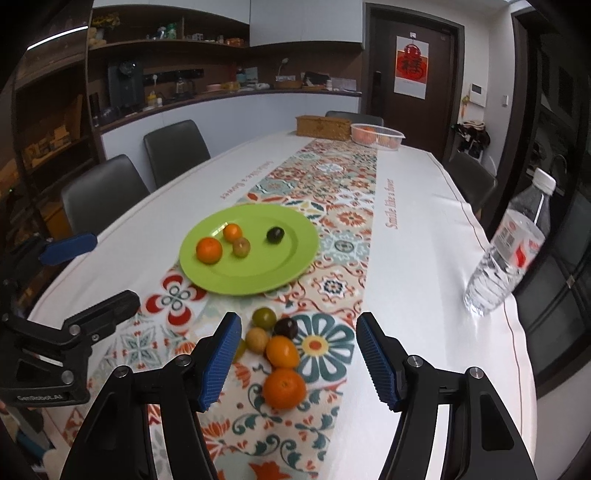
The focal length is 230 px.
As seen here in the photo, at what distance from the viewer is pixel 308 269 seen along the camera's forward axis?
322 millimetres

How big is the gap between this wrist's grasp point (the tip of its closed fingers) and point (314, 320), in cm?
13.7

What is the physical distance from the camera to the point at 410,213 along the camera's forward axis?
452mm

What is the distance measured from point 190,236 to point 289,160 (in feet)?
1.524

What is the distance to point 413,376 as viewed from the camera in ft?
0.216

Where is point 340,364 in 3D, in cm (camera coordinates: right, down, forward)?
(4.4, 11.5, 21.7)

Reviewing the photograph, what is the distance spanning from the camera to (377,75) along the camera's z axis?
1.628m

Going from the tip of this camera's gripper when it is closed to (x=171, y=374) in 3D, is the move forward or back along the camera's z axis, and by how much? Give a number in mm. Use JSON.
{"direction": "back", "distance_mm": 66}

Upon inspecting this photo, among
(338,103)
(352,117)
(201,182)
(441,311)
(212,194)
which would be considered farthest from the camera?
(338,103)

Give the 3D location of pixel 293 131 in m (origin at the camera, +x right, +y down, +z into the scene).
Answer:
(-0.033, -0.665, 1.106)

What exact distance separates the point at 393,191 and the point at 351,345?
1.460ft

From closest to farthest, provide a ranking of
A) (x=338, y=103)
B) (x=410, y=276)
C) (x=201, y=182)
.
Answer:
(x=410, y=276) < (x=201, y=182) < (x=338, y=103)

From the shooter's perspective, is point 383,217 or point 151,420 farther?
point 383,217

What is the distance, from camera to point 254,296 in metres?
0.285

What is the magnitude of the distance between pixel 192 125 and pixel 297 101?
106.3 centimetres

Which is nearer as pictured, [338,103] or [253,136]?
[338,103]

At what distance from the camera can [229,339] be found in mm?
98

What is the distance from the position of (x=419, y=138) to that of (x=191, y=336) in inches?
98.57

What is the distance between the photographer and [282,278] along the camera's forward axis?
0.282 metres

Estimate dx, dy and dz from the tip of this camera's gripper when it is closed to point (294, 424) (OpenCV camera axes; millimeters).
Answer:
(-5, 121, 38)

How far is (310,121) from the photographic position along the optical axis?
944 millimetres

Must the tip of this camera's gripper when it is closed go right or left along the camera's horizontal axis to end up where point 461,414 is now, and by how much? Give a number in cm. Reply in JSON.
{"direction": "right", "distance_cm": 5.5}

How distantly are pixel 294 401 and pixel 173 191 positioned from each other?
58.6cm

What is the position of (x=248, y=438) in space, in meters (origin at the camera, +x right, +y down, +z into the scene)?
(-0.046, 0.169, 0.154)

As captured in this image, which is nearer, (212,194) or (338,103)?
(212,194)

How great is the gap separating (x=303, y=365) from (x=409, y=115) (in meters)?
2.439

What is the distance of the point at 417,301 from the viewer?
27.8 centimetres
